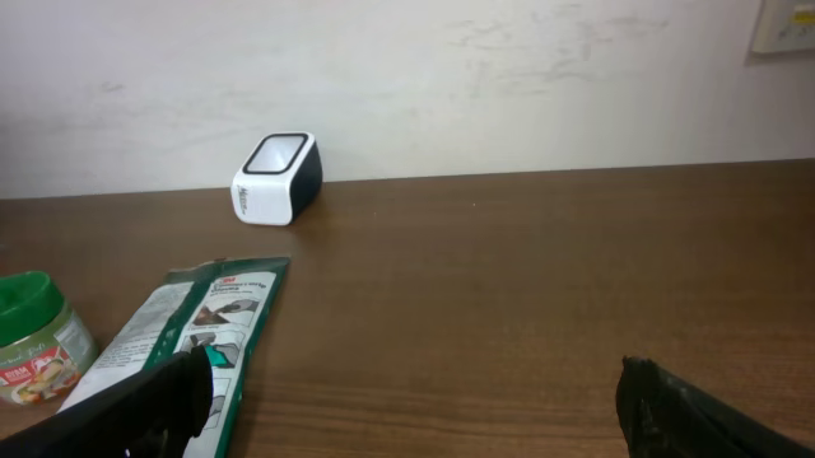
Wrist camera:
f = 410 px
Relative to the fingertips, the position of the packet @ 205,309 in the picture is higher.
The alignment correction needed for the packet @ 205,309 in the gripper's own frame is 18.0 cm to the left and 15.0 cm down.
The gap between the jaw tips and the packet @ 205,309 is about 33.0 cm.
